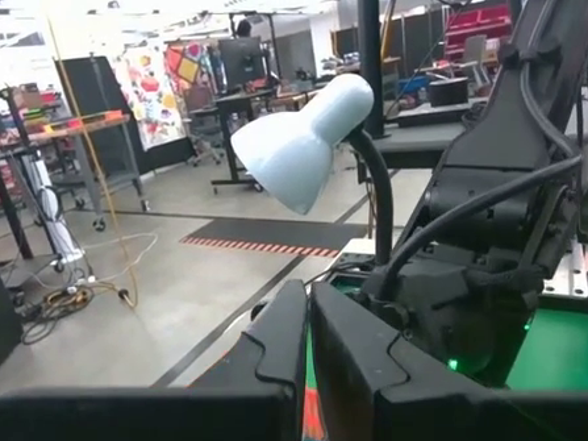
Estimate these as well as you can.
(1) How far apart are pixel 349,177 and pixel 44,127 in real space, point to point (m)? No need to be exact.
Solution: 2.82 meters
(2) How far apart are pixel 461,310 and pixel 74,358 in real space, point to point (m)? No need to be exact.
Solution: 2.31 meters
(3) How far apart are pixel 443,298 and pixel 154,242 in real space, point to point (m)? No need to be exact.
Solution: 3.48 meters
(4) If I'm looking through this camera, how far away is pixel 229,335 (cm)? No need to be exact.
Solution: 209 centimeters
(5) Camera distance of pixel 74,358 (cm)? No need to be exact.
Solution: 208 centimeters
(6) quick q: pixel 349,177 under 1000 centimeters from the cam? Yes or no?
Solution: Yes
